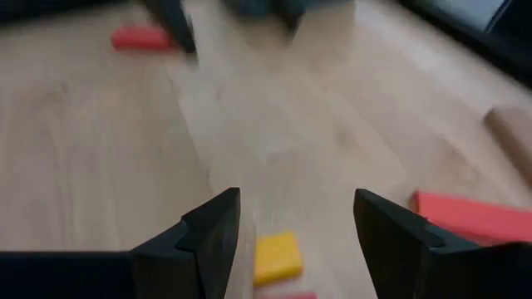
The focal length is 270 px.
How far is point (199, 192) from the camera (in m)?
0.194
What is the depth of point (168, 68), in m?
0.278
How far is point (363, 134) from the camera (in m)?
0.222
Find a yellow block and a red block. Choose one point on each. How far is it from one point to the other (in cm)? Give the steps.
Yellow block: pixel (278, 256), depth ≈ 15.3 cm
Red block: pixel (148, 37), depth ≈ 28.7 cm
Gap in the image plane ≈ 22.6 cm
Depth gap = 28.7 − 15.3 = 13.4 cm
Straight-line distance = √(gap in the image plane² + depth gap²) = √(22.6² + 13.4²) = 26.3 cm
